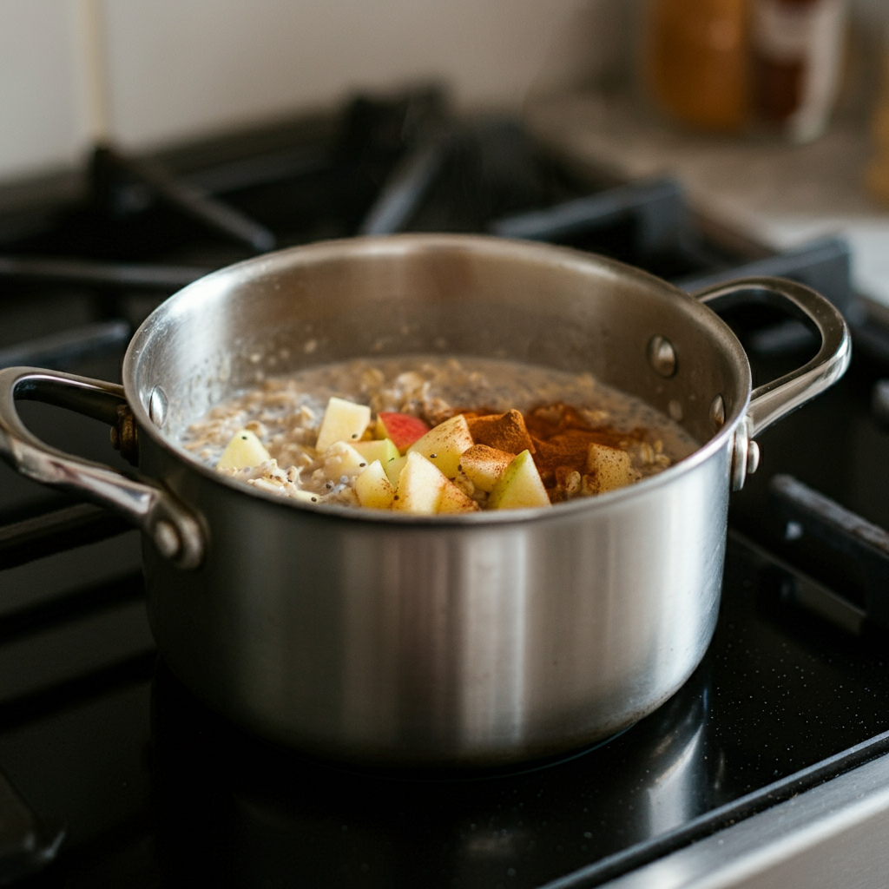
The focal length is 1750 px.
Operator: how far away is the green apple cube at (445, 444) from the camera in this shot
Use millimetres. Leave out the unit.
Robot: 508
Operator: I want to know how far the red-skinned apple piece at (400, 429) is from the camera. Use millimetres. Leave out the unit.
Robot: 543
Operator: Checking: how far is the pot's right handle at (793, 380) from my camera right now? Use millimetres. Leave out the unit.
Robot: 473
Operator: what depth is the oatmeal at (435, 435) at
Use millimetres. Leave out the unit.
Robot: 512
